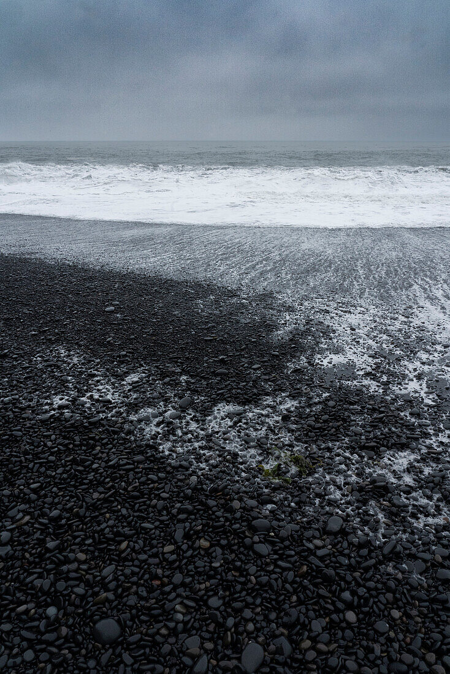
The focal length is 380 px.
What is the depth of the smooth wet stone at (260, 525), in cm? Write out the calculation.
Opposite edges: (250, 525), (270, 525)
True size ≈ 15.1 cm
Apparent size = 270 - 250 = 20 px
Distance = focal length · true size / apparent size = 380 · 15.1 / 20 = 286.9 cm
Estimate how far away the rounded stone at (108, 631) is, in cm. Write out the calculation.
Opposite edges: (92, 631), (121, 631)
True size ≈ 16.4 cm
Apparent size = 121 - 92 = 29 px
Distance = focal length · true size / apparent size = 380 · 16.4 / 29 = 214.9 cm
